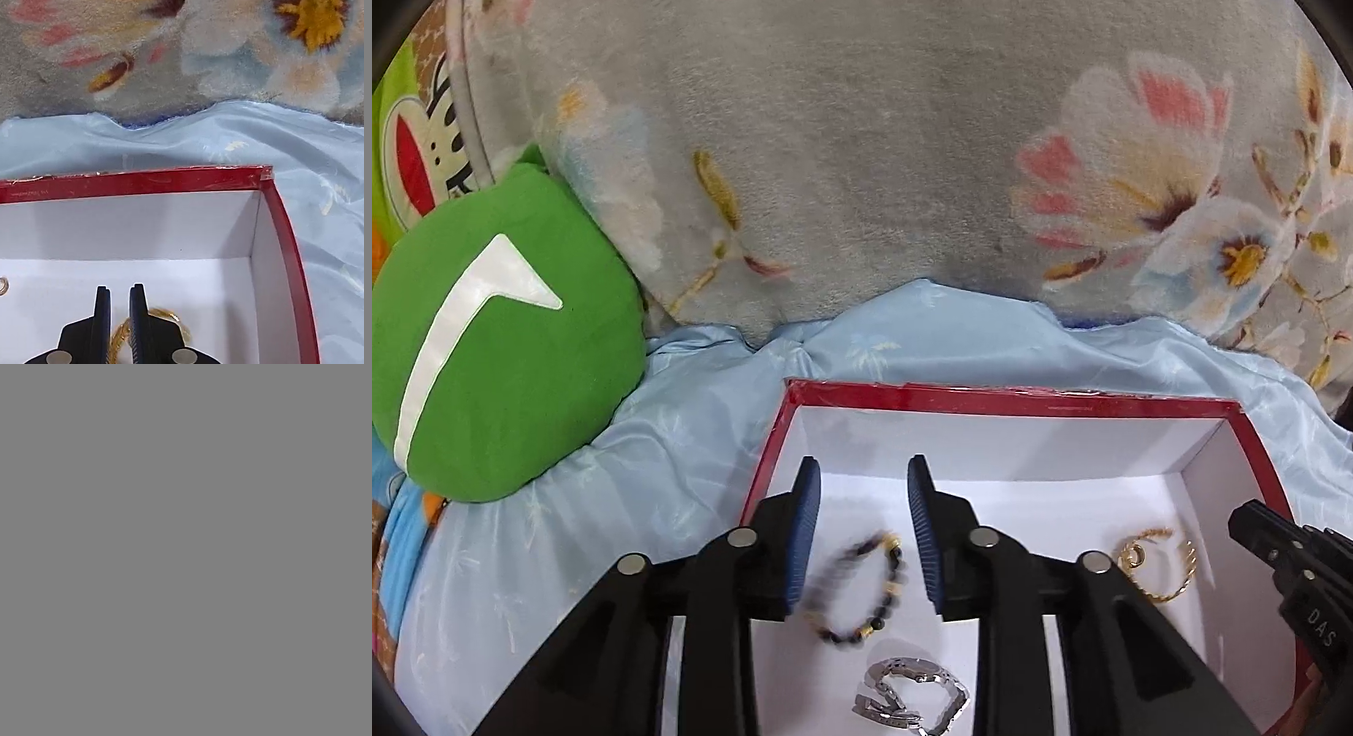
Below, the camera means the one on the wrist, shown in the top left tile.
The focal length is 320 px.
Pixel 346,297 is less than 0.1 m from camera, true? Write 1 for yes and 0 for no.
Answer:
0
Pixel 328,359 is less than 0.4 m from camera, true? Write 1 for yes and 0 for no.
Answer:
1
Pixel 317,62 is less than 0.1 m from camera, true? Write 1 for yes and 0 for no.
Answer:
0
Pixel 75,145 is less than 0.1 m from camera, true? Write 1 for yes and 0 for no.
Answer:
0
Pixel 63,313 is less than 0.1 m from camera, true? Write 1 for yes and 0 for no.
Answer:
0
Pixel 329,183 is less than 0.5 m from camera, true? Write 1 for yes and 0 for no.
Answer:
1
